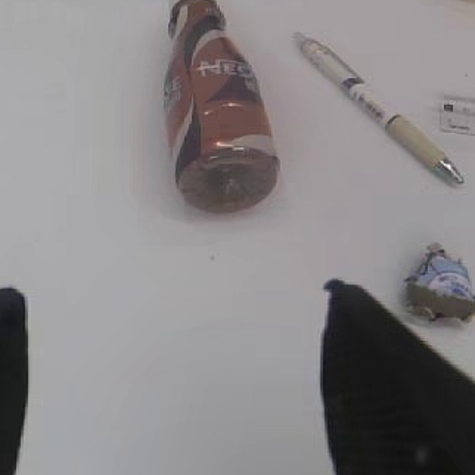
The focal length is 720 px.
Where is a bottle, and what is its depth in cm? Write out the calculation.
Location: (217, 126)
Opposite edges: (165, 112), (258, 88)
Size in pixels = sqrt((258 - 165)^2 + (112 - 88)^2) = 96 px
Physical size ≈ 5.4 cm
Distance = focal length * physical size / size in pixels = 720 * 5.4 / 96 = 40.5 cm
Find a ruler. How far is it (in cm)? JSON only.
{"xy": [463, 115], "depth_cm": 45.3}
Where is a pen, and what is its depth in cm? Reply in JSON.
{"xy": [401, 130], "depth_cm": 43.9}
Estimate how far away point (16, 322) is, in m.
0.11
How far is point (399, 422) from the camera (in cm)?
8.7
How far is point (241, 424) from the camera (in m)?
0.34
